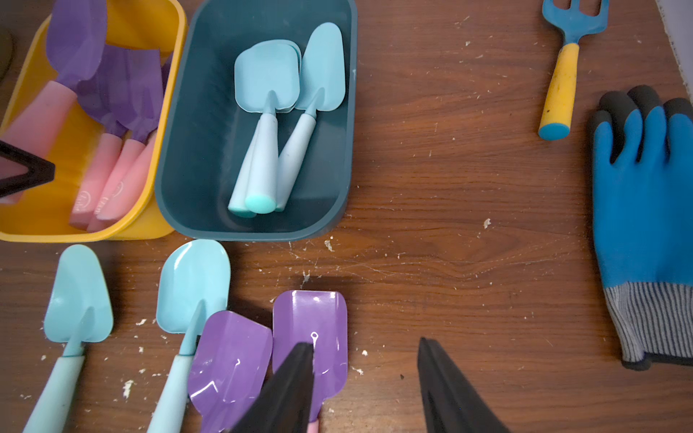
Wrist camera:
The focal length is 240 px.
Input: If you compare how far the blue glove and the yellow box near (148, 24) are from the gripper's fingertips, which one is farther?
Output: The yellow box.
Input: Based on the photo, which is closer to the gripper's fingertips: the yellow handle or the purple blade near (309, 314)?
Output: The purple blade.
